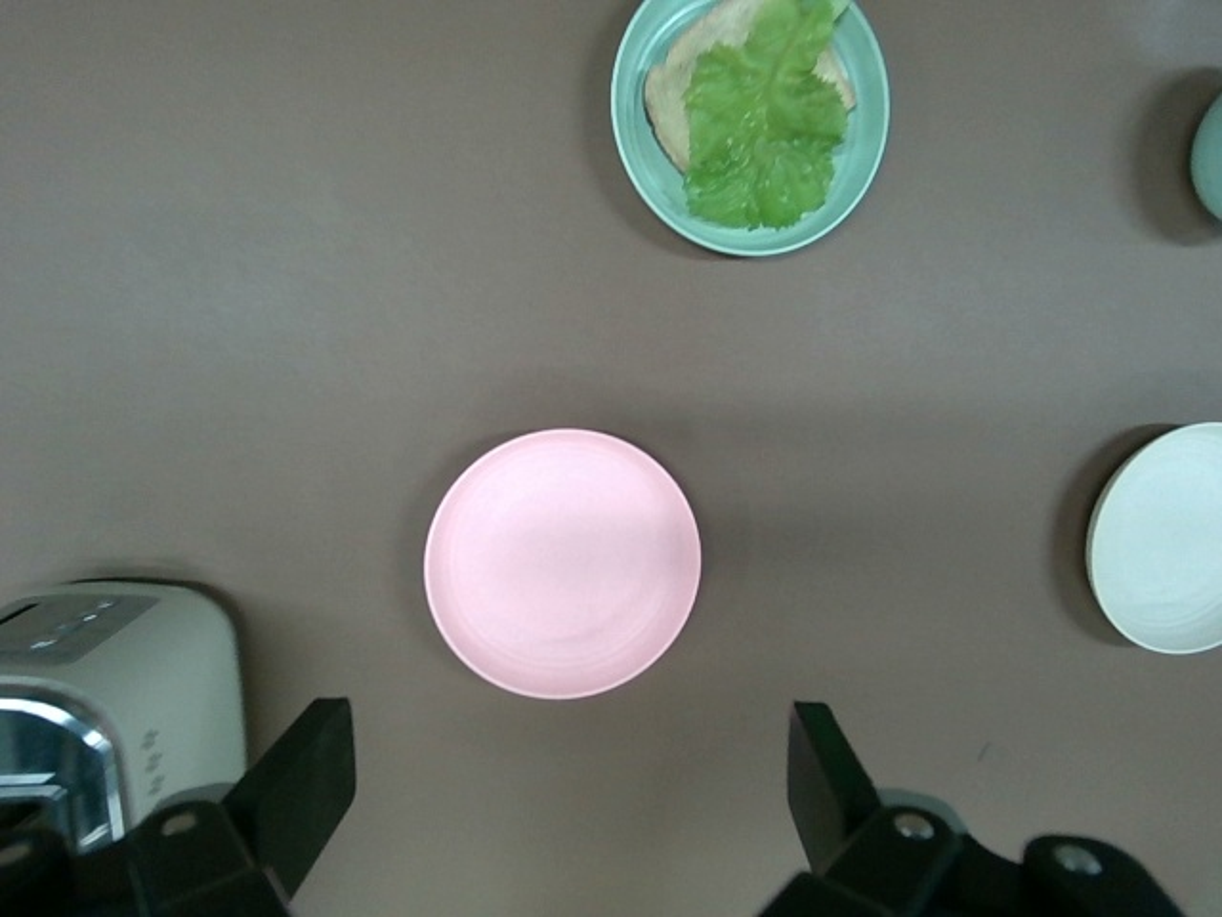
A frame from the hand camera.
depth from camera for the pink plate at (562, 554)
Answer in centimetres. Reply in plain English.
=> From the lens, the pink plate at (562, 554) is about 55.4 centimetres away.
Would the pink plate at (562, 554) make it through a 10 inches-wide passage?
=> Yes.
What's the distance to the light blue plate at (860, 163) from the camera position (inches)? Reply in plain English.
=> The range from the camera to the light blue plate at (860, 163) is 21.0 inches.
